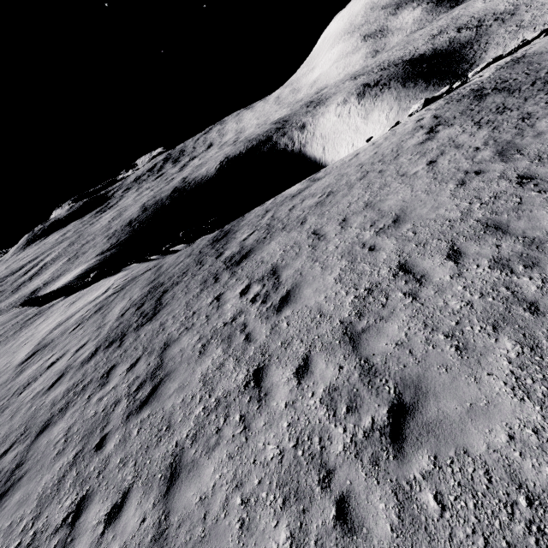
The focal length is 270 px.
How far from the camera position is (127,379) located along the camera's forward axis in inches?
313

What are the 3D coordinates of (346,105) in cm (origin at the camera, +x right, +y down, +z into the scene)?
(2070, -4813, 7838)

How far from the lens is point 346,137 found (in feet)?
246

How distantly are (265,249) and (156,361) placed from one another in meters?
5.44

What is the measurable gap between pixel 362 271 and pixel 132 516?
21.8ft

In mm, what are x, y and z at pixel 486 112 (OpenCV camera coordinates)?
(8912, -6760, 11477)

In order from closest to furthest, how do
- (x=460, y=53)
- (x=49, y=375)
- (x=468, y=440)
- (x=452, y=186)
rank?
(x=468, y=440), (x=452, y=186), (x=49, y=375), (x=460, y=53)

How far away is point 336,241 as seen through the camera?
8.75 meters

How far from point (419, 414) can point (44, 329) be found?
19909 mm

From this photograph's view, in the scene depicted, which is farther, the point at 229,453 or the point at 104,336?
the point at 104,336

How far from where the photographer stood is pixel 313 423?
448cm

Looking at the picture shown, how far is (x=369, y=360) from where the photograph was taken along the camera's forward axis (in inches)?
193

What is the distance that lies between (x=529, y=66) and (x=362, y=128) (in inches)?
2560

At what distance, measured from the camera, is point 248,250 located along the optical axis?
37.6ft

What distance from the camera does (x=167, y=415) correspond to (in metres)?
6.10

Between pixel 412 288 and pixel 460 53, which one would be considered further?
pixel 460 53

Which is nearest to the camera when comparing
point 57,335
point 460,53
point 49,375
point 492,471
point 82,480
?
point 492,471

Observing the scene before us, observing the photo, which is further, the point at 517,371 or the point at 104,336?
the point at 104,336

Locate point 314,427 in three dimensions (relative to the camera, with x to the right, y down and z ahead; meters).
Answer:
(0.66, 2.48, 4.41)

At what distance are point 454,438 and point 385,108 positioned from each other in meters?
82.4

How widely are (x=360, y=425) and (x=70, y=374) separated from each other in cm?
1048

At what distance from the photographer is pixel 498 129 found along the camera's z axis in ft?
31.9

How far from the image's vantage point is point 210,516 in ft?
13.4
